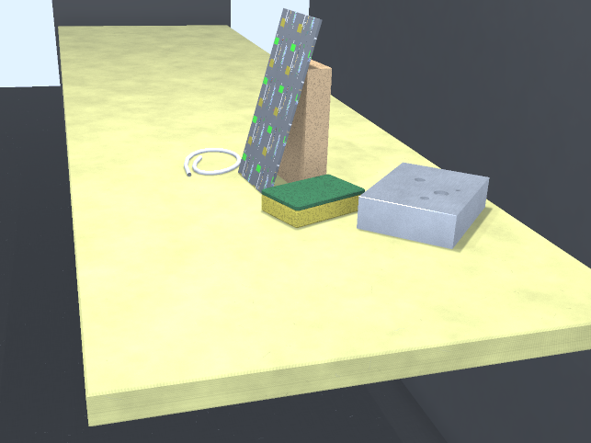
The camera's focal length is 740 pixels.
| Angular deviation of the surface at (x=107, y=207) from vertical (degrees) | 90 deg |
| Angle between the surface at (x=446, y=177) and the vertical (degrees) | 90 deg |
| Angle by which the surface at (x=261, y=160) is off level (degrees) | 74 deg |
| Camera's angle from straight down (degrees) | 68 deg |
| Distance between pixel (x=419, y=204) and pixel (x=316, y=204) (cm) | 11.7 cm |
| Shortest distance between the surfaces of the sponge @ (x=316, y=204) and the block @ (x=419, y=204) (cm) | 1.5 cm |
